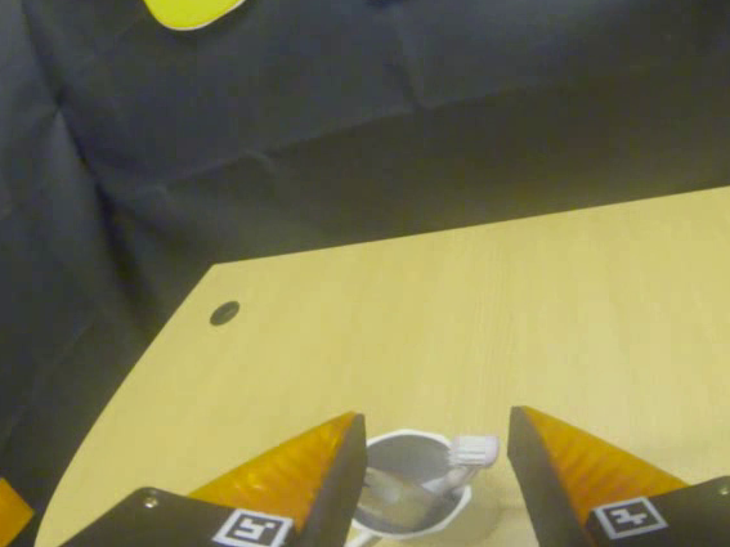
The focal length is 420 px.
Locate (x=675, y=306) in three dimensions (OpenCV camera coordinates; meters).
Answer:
(0.281, 0.042, 0.300)

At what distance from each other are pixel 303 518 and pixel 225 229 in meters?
0.76

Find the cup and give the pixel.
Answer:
[408, 503]

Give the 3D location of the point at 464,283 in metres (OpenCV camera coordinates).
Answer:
(0.114, 0.014, 0.466)

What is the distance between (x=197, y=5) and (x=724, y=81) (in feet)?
2.25

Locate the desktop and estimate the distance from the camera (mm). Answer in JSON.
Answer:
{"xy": [694, 321], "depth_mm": 277}

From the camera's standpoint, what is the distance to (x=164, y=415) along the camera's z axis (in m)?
0.47

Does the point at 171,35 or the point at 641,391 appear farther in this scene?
the point at 171,35

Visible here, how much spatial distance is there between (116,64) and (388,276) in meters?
0.64

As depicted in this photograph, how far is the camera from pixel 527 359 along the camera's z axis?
341mm

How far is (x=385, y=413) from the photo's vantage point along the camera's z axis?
35.7 cm

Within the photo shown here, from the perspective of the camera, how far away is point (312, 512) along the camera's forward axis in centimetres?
8.4

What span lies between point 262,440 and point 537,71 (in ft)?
1.74

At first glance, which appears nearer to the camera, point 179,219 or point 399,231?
point 399,231

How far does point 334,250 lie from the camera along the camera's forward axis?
67.0 cm

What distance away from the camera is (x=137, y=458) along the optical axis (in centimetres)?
41.8

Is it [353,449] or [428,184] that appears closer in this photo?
[353,449]

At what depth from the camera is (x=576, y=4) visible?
0.963ft

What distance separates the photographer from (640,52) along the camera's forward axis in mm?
303
